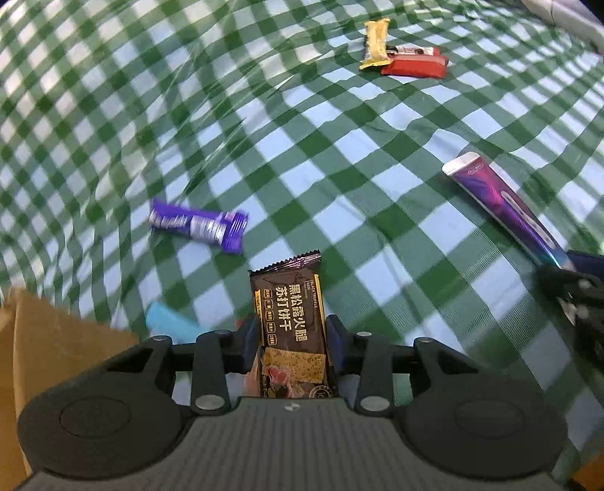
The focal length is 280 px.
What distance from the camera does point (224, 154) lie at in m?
0.288

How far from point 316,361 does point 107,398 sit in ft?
0.340

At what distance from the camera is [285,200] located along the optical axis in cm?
23.3

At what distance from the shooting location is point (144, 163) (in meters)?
0.334

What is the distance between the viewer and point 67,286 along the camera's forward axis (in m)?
0.310

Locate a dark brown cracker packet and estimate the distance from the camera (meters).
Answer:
(291,314), 0.149 meters

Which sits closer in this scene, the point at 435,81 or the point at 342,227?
the point at 342,227

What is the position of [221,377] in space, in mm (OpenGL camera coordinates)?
(-20, -34, -70)

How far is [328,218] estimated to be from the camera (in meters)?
0.211

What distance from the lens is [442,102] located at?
0.727 ft

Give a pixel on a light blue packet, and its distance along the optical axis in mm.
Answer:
[170, 325], 214 mm

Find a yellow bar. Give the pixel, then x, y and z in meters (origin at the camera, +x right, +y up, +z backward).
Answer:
(376,44), at (0.102, 0.260, -0.268)

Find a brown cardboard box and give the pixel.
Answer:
(49, 355)

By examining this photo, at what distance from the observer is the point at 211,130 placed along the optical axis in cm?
32.2

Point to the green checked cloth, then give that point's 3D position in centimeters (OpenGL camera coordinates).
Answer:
[340,151], at (4.1, 9.0, -23.7)

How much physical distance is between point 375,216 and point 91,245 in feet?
1.200

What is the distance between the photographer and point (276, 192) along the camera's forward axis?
0.240 m

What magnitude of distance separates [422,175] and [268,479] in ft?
0.712

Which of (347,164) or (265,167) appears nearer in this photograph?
(347,164)

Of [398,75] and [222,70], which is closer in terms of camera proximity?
[398,75]

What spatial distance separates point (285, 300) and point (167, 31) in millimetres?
407

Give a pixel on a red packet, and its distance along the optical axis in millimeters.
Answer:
(413, 64), 254 millimeters

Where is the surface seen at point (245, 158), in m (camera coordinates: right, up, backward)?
(-0.049, 0.096, -0.273)
